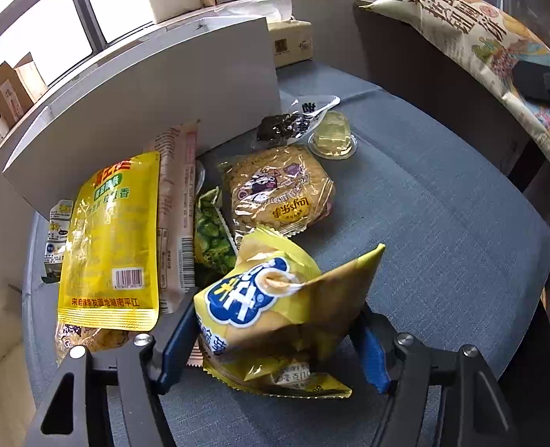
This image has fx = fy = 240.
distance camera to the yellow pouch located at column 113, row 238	0.121 metres.
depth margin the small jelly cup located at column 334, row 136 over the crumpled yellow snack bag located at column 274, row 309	0.129 metres.
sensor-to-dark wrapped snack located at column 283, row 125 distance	0.214 metres.
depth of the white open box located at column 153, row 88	0.162 metres.
